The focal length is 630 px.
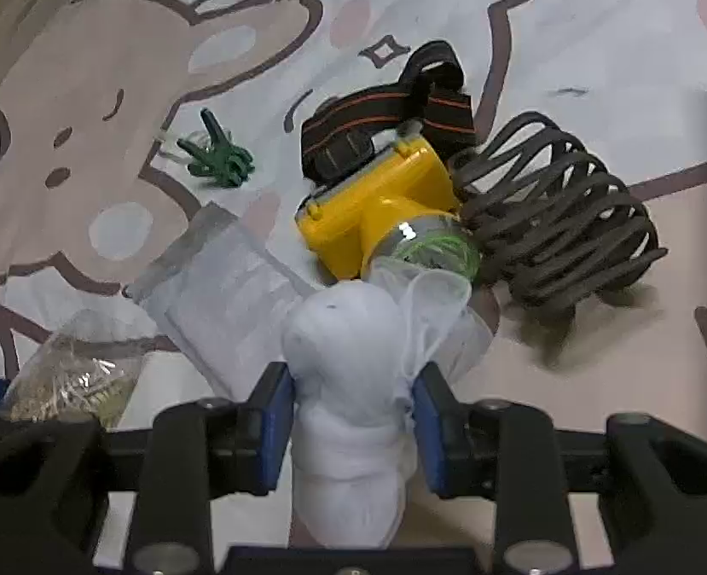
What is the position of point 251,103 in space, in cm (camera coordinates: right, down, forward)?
(-7.3, -12.9, 43.3)

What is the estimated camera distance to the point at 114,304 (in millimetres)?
380

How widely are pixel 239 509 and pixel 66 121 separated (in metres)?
0.399

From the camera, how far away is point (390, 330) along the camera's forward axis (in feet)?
0.437

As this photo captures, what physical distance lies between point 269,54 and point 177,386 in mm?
262

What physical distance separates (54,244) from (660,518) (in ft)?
1.479

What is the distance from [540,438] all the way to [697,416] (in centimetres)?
16.5

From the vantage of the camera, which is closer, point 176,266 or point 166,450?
point 166,450

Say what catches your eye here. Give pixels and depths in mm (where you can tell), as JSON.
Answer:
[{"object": "dark coiled cord", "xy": [557, 217]}, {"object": "strap", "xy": [358, 120], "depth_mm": 312}]

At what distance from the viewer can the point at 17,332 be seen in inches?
15.44

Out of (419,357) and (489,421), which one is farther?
(419,357)

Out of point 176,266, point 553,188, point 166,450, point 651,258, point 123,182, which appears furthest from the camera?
point 123,182

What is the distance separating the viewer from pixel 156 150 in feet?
1.475

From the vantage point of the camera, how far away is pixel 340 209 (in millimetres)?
292

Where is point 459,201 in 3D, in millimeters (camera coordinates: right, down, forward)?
(51, -41, 299)

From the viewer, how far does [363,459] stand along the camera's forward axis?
0.136 m

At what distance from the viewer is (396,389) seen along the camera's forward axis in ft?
0.437

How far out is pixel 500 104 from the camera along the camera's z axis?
0.331 metres
